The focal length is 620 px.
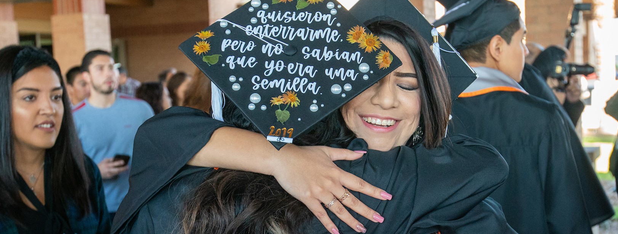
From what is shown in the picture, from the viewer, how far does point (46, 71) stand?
2.52 m

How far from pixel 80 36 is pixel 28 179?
770 cm

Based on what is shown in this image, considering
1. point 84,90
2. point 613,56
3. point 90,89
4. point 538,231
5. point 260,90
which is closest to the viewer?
point 260,90

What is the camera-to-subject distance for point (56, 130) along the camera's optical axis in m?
2.54

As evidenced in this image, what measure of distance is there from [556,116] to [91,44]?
8.53 meters

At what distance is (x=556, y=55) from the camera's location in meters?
4.68

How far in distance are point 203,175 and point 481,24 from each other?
1948 mm

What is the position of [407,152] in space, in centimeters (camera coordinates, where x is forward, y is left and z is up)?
(142, -23, -8)

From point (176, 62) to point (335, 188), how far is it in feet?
54.4

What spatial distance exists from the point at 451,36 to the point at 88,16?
25.3 feet

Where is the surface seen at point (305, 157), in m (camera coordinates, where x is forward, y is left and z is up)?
(1.37, 0.01, -0.09)

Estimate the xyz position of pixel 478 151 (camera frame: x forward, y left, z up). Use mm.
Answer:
(1450, -397, -80)

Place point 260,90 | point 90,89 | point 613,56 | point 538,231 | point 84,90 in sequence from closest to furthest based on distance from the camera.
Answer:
point 260,90 → point 538,231 → point 90,89 → point 84,90 → point 613,56

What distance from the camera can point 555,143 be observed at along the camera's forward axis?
2709mm

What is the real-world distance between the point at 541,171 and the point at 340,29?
5.51 feet

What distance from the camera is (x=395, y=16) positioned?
1.75 meters

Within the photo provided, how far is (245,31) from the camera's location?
1.43 m

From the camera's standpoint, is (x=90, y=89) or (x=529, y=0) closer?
(x=90, y=89)

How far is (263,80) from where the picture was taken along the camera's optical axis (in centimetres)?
137

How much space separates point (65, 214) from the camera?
2.52 metres

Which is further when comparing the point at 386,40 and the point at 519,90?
the point at 519,90

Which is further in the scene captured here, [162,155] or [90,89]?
[90,89]

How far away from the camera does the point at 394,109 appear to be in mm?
1550
